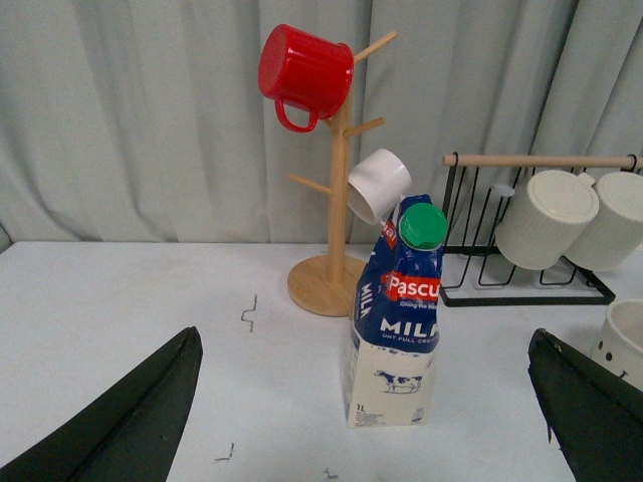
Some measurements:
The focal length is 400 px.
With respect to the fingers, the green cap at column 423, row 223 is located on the right.
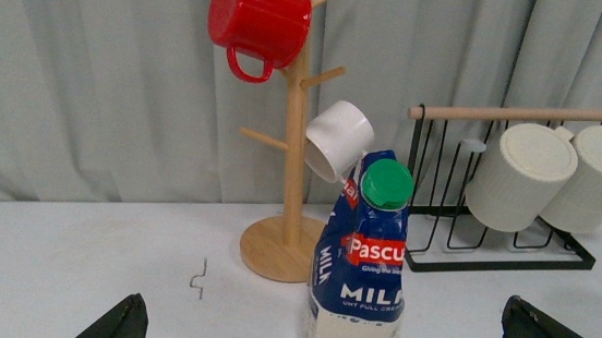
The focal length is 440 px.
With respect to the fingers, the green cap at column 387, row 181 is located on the right.
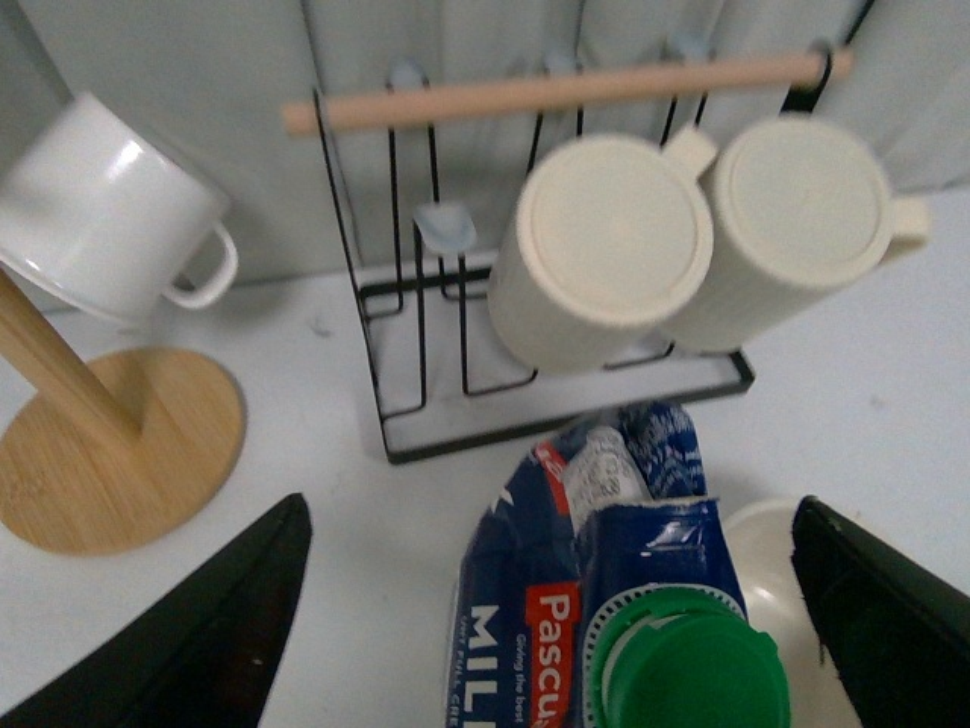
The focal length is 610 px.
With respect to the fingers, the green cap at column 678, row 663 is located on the right.
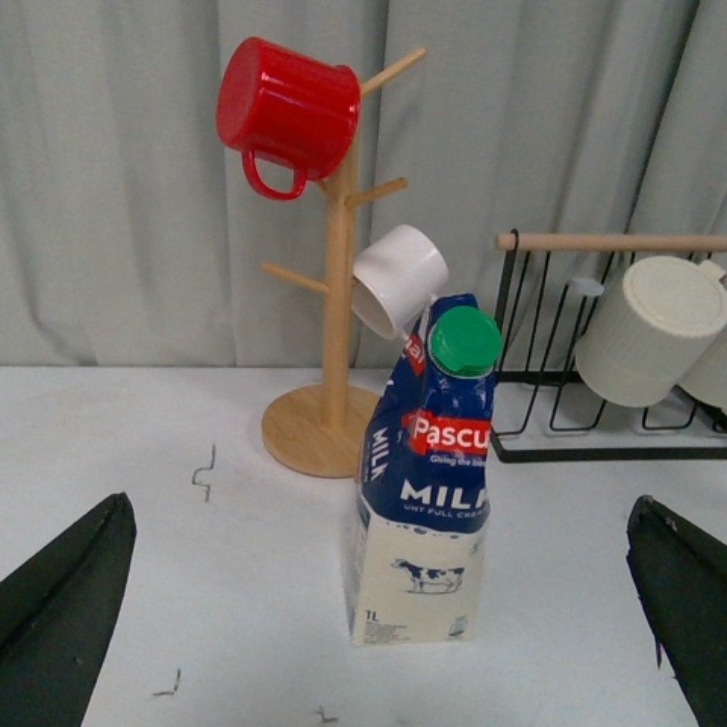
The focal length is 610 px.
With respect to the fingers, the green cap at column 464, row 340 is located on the right.
